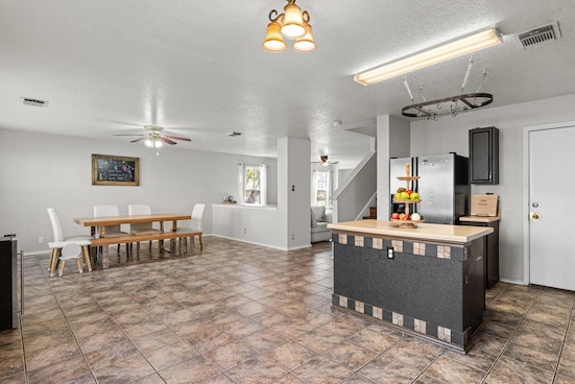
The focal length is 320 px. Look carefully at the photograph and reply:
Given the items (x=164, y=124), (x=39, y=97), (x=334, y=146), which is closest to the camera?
(x=39, y=97)

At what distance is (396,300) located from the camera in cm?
274

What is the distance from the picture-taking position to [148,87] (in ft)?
12.0

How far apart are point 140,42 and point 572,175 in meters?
4.83

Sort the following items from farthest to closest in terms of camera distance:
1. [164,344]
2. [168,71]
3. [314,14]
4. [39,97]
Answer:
[39,97], [168,71], [164,344], [314,14]

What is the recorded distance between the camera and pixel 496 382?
1949 mm

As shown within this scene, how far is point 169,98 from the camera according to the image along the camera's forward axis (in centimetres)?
408

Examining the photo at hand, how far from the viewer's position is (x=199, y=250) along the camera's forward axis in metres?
6.63

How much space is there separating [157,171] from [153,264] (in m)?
3.34

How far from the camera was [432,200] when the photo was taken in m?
4.20

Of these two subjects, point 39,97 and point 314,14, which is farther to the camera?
point 39,97

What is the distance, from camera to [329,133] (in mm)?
6139

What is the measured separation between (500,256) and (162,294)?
445 cm

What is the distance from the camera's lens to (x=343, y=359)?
2.26 metres

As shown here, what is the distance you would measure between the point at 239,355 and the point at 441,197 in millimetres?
3184

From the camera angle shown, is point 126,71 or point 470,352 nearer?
point 470,352

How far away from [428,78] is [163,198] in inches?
274

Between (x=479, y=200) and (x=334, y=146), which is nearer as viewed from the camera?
(x=479, y=200)

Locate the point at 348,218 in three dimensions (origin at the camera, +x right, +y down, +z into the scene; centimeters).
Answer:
(124, 54, 637)

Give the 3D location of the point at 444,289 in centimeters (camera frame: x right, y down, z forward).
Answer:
(124, 77, 245)

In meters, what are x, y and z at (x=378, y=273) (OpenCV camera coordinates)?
(0.84, 0.75, 2.86)

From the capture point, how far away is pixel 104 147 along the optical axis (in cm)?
732

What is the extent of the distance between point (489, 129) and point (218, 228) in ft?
22.5
